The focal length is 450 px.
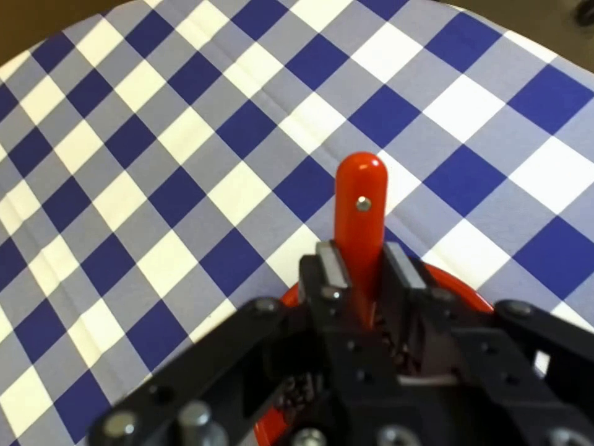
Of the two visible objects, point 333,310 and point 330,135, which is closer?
point 333,310

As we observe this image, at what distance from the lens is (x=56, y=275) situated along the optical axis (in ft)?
1.370

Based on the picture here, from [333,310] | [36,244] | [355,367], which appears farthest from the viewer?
[36,244]

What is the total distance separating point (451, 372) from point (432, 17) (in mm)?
367

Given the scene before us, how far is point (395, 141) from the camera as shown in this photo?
37.4 cm

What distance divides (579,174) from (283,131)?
0.228 metres

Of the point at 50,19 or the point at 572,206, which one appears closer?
the point at 572,206

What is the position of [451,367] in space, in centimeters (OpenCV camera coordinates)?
(3.5, 3.3, 10.6)

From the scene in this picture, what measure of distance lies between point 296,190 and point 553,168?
0.192 m

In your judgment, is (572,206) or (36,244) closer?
(572,206)

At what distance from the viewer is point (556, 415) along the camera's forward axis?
80mm

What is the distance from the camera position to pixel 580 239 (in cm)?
32.4

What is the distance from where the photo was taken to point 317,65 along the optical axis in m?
0.411

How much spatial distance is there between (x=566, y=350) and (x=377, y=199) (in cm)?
6.8

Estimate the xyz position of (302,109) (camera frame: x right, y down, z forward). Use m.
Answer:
(0.004, -0.101, 0.402)

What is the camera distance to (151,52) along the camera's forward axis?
0.464 meters

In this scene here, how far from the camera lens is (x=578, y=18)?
3.691 feet

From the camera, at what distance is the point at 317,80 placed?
16.03 inches

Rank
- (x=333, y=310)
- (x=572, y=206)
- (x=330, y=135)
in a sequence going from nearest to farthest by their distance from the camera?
1. (x=333, y=310)
2. (x=572, y=206)
3. (x=330, y=135)

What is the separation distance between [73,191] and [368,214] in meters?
0.377

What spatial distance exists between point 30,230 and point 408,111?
376mm

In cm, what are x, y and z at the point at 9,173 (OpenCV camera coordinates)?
(-30.5, -5.3, 46.6)

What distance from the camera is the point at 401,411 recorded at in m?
0.078
